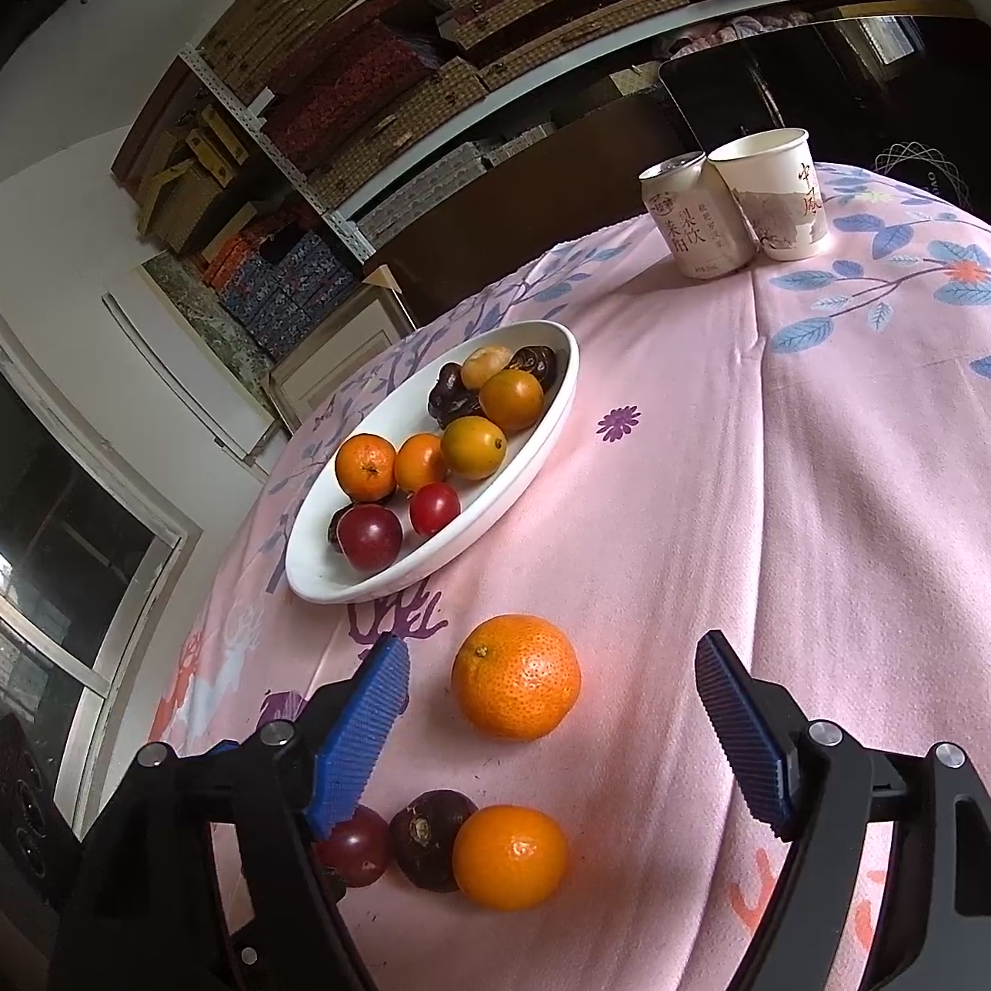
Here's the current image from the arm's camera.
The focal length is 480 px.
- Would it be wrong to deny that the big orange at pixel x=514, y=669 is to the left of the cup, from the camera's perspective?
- yes
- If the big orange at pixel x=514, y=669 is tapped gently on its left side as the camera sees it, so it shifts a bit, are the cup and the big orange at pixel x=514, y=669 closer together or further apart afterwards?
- closer together
